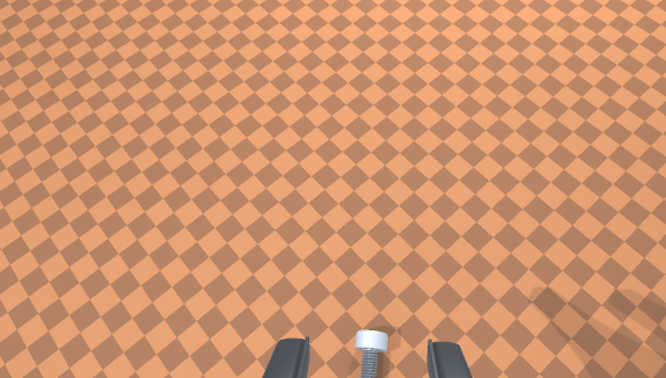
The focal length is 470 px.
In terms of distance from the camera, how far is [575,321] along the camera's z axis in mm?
224

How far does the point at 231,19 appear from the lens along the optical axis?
13.18 inches

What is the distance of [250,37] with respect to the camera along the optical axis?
1.067 feet

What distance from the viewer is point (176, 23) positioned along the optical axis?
13.28 inches

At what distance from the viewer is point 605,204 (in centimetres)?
24.8

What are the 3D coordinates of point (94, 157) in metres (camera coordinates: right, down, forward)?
(-0.144, -0.019, 0.294)

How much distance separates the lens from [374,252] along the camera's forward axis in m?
0.250

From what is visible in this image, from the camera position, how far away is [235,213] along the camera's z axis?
0.879ft

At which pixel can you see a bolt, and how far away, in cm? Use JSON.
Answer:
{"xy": [368, 366], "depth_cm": 21.5}

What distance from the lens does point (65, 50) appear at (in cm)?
33.6

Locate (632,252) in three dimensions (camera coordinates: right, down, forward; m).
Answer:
(0.156, 0.033, 0.235)
